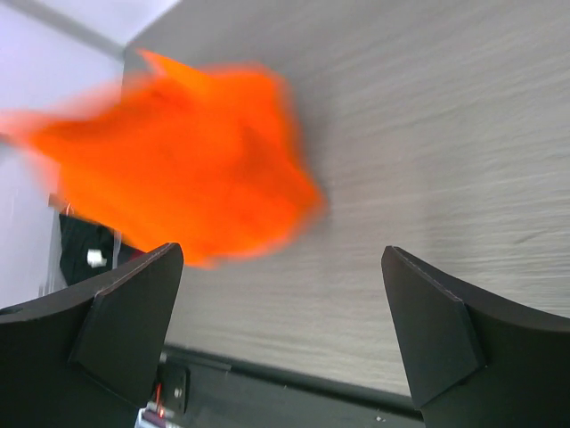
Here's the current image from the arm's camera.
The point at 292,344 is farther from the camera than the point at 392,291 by 29.2 cm.
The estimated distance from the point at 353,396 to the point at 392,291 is 28.8 cm.
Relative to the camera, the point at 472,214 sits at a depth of 32.3 cm.
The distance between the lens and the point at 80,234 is 68.3 cm.
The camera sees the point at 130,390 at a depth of 10.4 cm.
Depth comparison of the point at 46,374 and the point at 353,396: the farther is the point at 353,396.
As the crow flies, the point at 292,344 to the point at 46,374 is 39.0 cm.
